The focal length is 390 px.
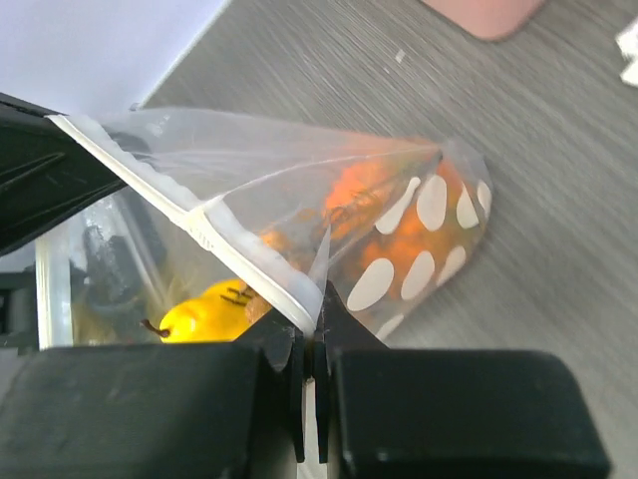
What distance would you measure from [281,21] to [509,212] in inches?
12.89

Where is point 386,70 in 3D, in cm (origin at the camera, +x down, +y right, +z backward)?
(-16.2, 6.3, -37.3)

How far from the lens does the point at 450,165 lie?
0.318 metres

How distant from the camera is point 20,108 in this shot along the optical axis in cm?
15.9

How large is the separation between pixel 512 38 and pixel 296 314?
33.8 centimetres

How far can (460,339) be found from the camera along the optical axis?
12.11 inches

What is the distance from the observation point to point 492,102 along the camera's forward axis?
324mm

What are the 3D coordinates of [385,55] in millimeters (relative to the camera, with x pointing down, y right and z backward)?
(-178, 63, -376)

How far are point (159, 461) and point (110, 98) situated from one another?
26.25 inches

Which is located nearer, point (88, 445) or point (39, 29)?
point (88, 445)

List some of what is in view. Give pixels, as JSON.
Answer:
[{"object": "yellow pear-like fruit", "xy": [204, 314]}]

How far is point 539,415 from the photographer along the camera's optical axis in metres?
0.030

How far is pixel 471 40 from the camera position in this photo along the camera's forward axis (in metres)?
0.340

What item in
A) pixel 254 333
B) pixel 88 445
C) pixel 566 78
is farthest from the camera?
pixel 566 78

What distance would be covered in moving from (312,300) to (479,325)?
236 millimetres

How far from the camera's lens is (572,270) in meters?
0.281

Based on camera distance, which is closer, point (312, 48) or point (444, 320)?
point (444, 320)

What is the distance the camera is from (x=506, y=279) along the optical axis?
29.9 centimetres
